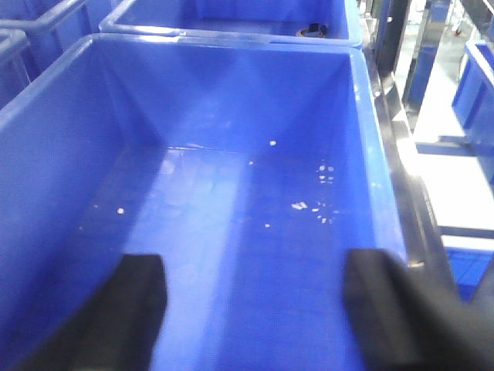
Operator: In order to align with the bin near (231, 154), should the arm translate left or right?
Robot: left
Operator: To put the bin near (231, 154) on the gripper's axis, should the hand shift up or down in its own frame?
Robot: down
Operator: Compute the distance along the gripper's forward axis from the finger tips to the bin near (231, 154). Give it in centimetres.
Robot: about 43.6 centimetres
